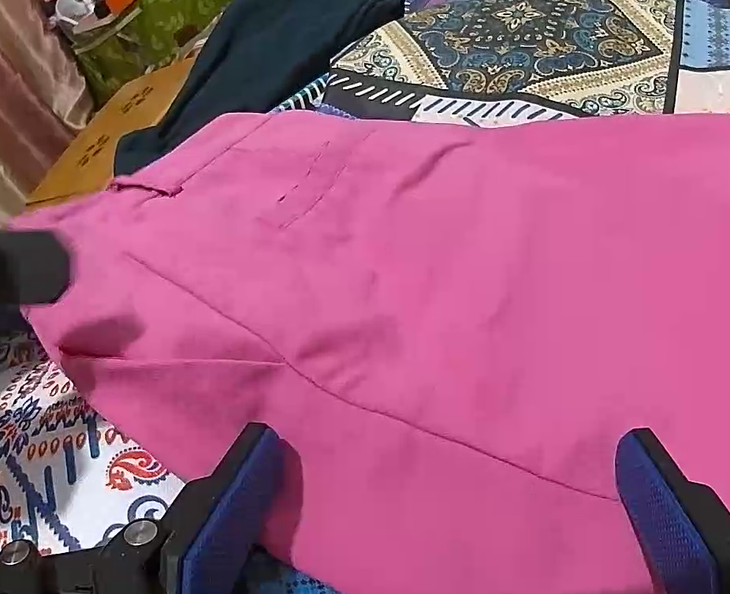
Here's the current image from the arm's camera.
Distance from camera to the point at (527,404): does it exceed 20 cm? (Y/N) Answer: N
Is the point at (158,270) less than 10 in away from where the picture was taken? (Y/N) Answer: Y
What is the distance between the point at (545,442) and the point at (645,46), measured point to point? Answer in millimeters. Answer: 312 mm
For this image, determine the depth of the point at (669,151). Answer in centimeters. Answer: 18.9 cm
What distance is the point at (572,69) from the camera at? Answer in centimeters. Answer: 27.4 cm
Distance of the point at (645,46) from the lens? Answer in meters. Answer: 0.274 m
